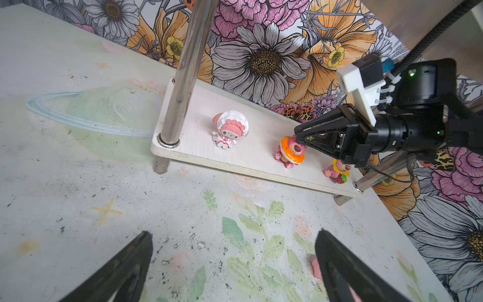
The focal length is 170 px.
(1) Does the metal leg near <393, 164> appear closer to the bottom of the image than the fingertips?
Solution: No
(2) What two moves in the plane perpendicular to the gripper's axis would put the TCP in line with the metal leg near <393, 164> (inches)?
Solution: Right by 13.6 inches, then down by 4.3 inches
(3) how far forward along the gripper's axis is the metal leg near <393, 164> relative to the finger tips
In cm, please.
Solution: 24.4 centimeters
